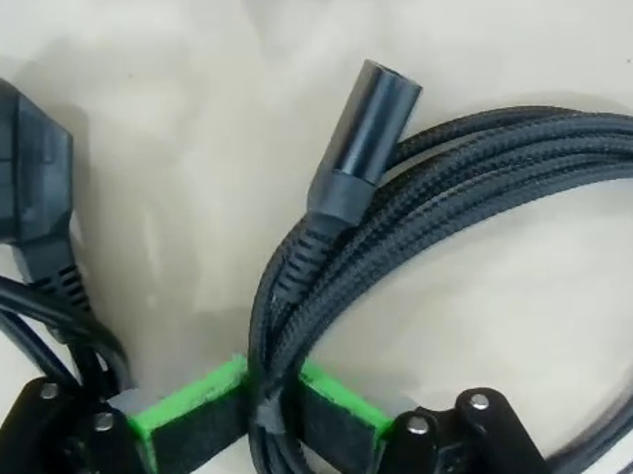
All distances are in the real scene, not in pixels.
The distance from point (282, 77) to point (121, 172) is 4.5 cm.
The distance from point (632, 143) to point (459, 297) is 6.4 cm.
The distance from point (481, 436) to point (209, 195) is 8.2 cm.
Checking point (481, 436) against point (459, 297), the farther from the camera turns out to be point (459, 297).
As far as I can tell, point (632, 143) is 10.9 cm from the camera.
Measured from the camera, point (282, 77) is 10.9 cm away.
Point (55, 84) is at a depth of 10.4 cm.
